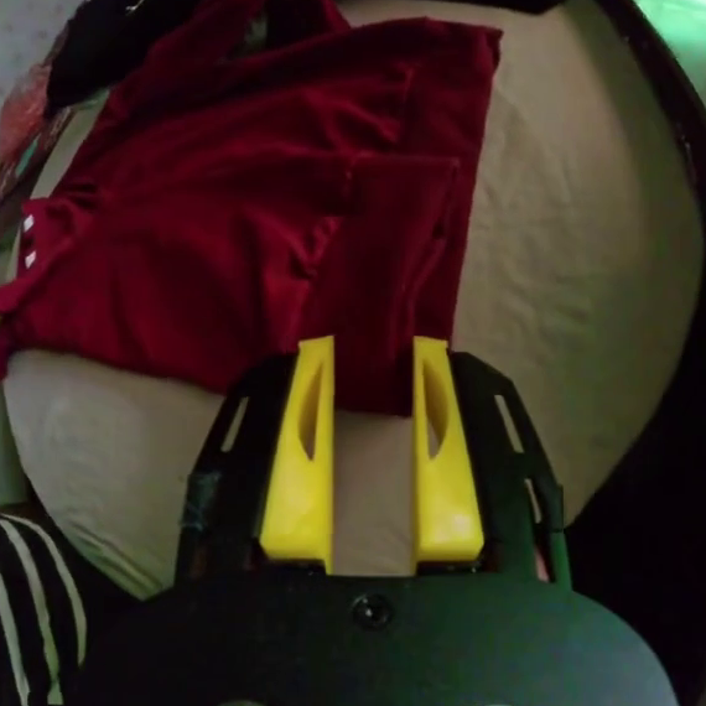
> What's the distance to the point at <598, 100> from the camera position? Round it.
18 cm
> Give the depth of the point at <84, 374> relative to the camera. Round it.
30 cm
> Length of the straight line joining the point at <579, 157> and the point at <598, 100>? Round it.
7 cm
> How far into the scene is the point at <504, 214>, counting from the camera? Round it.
20 cm
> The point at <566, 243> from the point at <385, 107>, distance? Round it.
16 cm
